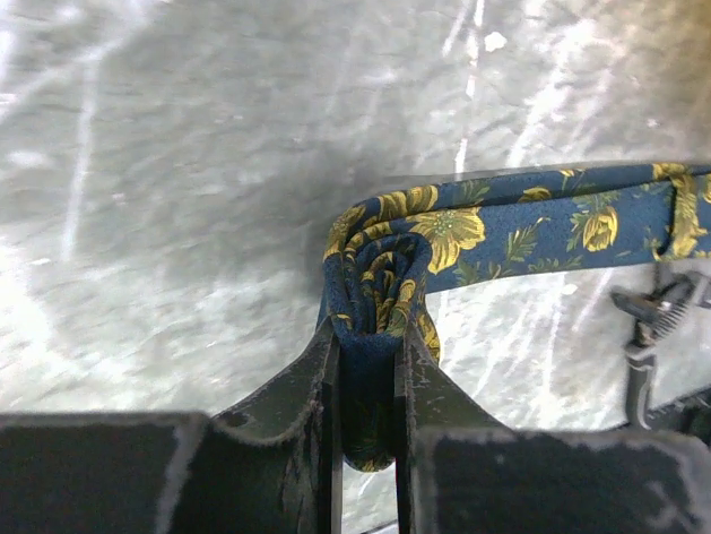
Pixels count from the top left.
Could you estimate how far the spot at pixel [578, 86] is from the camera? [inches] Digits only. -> 8.2
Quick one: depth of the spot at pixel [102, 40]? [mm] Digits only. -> 136
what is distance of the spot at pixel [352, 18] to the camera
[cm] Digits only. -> 15.9
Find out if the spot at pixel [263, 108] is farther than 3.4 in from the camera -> Yes
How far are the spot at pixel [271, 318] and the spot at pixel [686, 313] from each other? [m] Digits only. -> 0.288
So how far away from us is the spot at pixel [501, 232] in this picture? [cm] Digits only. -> 21.1
